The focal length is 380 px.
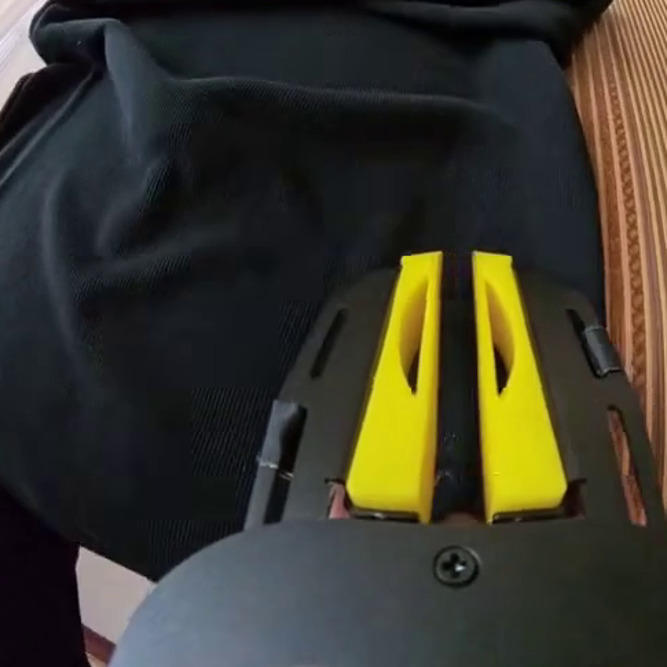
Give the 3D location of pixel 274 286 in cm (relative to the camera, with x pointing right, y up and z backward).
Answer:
(-2.9, 2.2, -19.3)

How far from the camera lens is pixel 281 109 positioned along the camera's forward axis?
8.06 inches

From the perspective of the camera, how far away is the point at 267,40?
0.231 m

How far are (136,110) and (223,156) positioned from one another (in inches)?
3.07

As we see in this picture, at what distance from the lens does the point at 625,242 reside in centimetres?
18.2

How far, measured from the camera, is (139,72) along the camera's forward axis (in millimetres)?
210

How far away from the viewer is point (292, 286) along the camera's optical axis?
192 millimetres

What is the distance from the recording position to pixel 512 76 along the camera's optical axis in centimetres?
20.7

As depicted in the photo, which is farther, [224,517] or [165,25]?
[165,25]

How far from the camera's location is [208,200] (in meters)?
0.202

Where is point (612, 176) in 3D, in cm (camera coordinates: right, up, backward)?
(18.0, 10.1, -19.3)

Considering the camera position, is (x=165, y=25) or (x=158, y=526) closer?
(x=158, y=526)

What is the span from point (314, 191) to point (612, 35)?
1.098 ft

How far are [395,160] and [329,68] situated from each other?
0.087 m

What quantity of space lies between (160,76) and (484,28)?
236 mm

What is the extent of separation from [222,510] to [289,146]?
18.8 cm

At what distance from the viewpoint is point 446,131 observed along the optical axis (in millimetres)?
205

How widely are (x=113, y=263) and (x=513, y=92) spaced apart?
10.53 inches

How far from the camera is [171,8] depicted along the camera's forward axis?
0.812 feet

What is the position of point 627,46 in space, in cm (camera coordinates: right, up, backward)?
(26.0, 27.0, -22.0)
